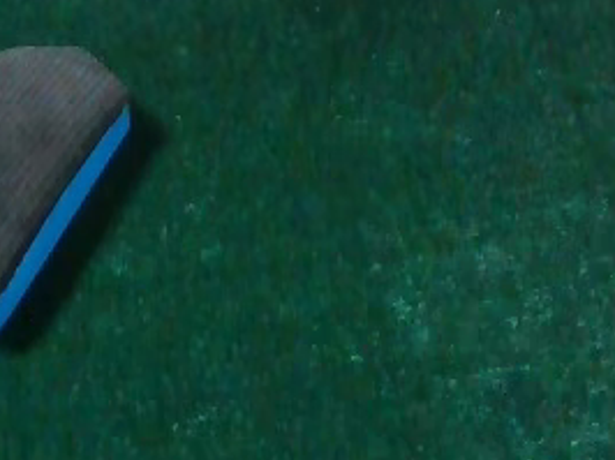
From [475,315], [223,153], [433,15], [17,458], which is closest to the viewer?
[17,458]

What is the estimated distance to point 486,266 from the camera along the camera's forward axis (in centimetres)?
47.5

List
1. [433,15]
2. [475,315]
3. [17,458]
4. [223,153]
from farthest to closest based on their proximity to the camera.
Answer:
[433,15], [223,153], [475,315], [17,458]

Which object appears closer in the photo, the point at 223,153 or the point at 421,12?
the point at 223,153

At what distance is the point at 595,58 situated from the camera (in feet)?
1.769

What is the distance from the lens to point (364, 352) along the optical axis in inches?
17.83

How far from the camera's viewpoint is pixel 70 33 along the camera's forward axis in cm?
54.8

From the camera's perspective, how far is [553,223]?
488 millimetres

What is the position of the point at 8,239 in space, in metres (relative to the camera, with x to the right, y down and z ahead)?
(-0.098, 0.003, 0.449)

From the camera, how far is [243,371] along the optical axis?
1.468 feet

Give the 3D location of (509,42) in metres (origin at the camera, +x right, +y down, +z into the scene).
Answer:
(0.076, -0.071, 0.545)

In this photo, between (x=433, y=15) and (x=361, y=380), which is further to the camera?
(x=433, y=15)

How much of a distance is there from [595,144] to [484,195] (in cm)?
4.7

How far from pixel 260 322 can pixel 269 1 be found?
158 mm

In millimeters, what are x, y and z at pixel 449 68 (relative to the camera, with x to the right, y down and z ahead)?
(53, -61, 536)

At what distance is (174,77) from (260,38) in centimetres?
3.9

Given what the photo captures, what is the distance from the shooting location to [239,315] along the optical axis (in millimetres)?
461

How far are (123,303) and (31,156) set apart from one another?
0.197 feet

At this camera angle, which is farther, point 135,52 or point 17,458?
point 135,52

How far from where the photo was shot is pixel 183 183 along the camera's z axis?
19.60 inches

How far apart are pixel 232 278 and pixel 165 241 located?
1.13 inches

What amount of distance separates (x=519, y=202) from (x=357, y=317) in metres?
0.075

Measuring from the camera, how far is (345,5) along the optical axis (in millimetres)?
559
